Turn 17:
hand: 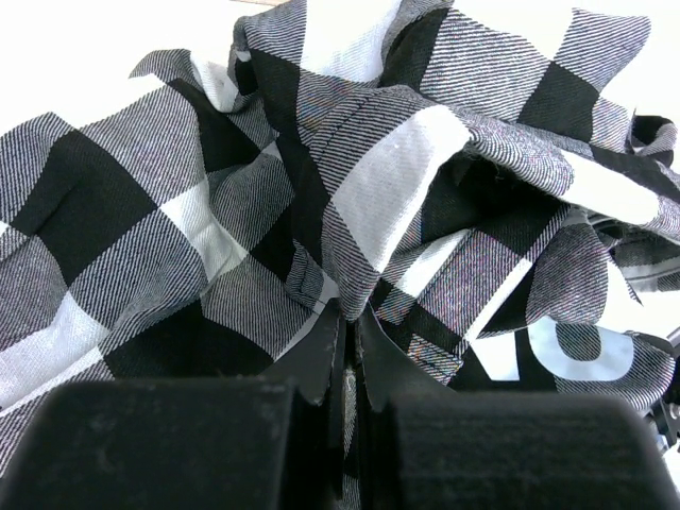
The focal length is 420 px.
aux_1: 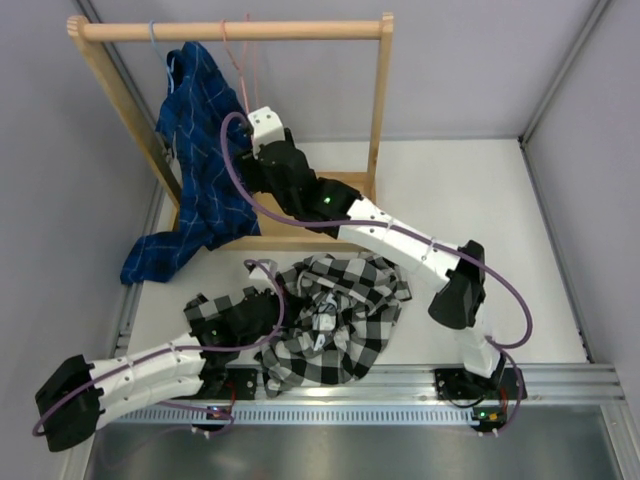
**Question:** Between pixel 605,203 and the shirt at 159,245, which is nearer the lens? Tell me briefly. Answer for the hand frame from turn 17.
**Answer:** Pixel 605,203, it seems.

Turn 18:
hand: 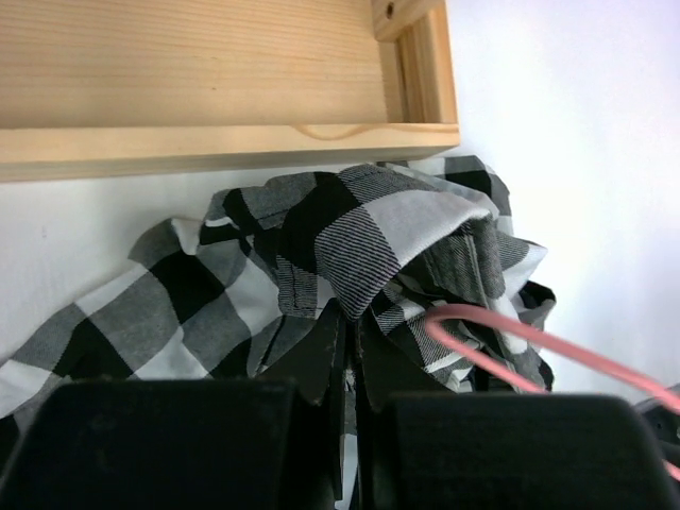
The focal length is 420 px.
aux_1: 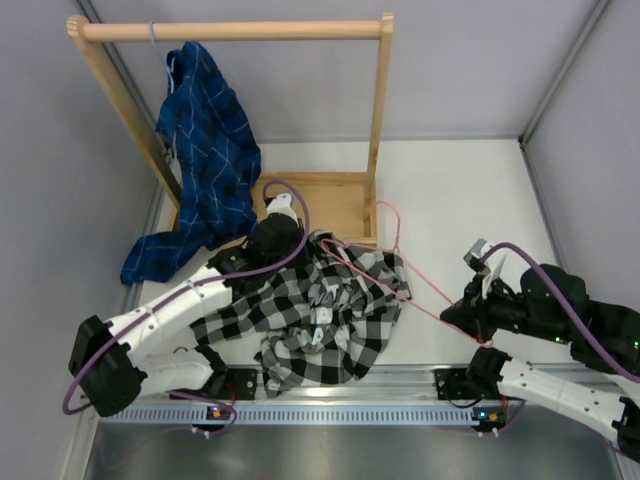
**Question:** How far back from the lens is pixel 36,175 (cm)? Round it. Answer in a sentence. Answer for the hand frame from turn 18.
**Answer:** It's 23cm away.

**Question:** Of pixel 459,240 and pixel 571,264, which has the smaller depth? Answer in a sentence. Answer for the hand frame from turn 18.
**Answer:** Pixel 459,240 is nearer the lens.

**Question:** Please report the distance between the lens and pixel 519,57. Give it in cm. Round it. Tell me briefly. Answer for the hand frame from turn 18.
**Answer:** Roughly 39cm from the viewpoint.

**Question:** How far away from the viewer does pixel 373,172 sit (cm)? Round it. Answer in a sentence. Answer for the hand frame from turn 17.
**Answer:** I'd estimate 11cm.

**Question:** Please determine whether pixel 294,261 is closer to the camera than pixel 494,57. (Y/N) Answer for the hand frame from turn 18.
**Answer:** Y

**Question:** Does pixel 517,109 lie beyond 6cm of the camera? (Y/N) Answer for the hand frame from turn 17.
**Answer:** Y

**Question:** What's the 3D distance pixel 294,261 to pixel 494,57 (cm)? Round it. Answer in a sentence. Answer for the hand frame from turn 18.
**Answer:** It's about 34cm.

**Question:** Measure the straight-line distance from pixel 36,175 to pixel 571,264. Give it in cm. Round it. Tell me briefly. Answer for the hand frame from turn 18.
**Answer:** About 45cm.

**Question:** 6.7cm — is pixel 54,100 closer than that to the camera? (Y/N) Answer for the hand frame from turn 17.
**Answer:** N

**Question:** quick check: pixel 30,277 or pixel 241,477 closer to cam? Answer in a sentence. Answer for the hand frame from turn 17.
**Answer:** Pretty sure it's pixel 241,477.

